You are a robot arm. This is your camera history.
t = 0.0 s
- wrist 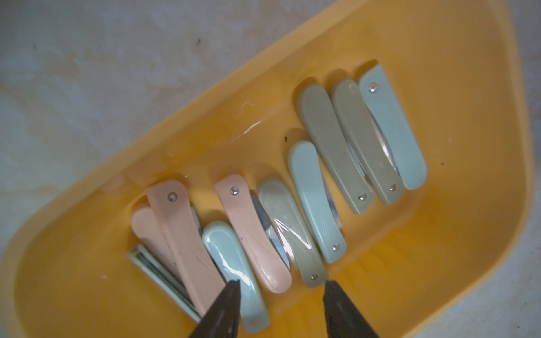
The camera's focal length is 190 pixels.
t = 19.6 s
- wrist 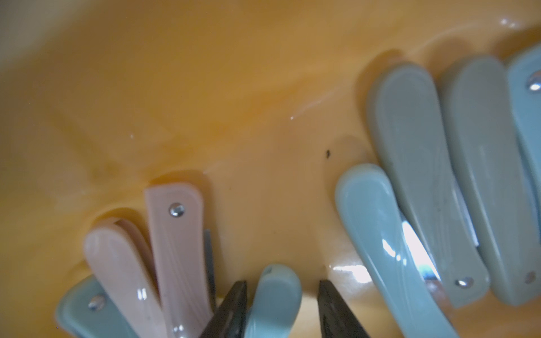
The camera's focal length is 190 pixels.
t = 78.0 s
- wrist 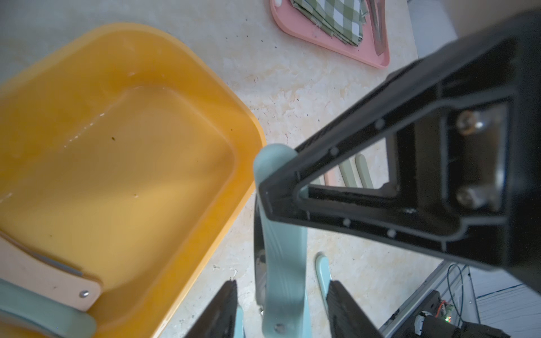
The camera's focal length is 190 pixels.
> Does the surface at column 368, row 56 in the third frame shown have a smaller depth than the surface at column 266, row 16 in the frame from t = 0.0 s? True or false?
False.
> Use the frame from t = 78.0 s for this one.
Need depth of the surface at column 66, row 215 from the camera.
6.4 inches.
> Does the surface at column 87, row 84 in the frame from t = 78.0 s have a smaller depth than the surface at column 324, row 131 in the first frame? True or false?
False.
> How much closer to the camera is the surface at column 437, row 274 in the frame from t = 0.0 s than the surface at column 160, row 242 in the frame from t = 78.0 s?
2.6 inches.
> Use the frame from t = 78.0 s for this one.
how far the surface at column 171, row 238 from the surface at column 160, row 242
0.4 inches.
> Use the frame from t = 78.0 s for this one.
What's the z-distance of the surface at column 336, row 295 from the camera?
3.2 inches.
